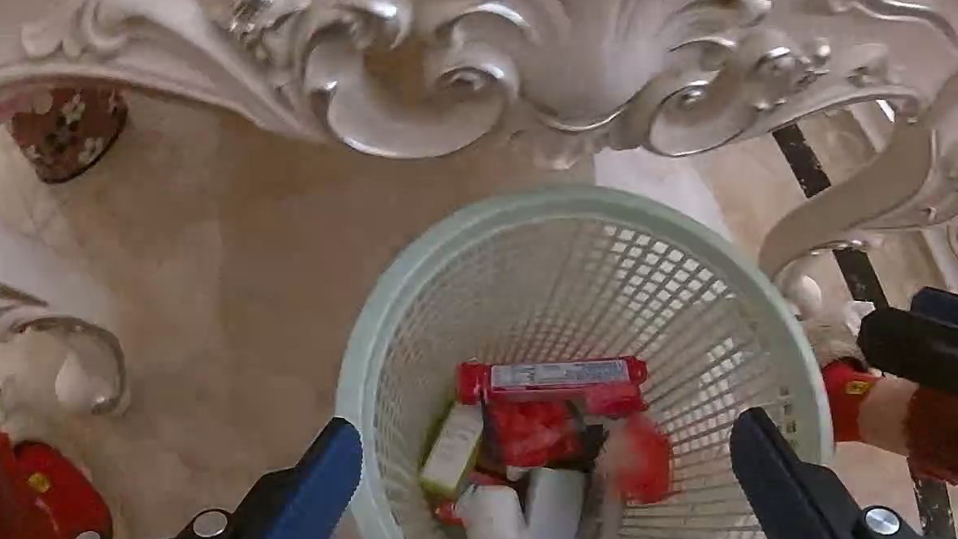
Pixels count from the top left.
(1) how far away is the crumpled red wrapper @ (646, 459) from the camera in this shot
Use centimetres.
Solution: 34 cm.
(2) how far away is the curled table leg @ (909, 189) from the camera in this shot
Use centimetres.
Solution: 33 cm.
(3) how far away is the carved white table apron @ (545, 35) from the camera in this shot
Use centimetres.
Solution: 15 cm.
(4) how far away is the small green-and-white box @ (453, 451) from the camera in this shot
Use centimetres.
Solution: 34 cm.
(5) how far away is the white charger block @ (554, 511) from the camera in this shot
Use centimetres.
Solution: 33 cm.
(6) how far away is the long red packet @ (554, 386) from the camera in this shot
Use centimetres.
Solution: 35 cm.
